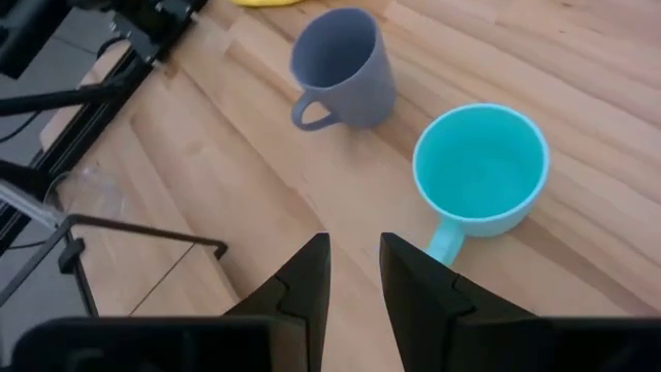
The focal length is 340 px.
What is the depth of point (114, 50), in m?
0.680
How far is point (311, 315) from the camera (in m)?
0.061
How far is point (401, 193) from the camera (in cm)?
34.4
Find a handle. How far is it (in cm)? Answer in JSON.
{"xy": [306, 99], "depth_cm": 32.2}
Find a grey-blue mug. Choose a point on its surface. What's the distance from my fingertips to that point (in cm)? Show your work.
Where the fingertips would meet: pixel (362, 246), depth ≈ 10.9 cm
Grey-blue mug: pixel (341, 66), depth ≈ 37.6 cm
Forward = object depth - fingertip depth = 37.6 - 10.9 = 26.7 cm
Right of the fingertips ≈ 0.3 cm
Down from the fingertips ≈ -15.5 cm
Straight-line distance = √(forward² + right² + down²) = √(26.7² + 0.3² + (-15.5)²) = 30.9 cm
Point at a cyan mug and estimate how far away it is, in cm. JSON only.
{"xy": [480, 154], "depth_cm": 29.5}
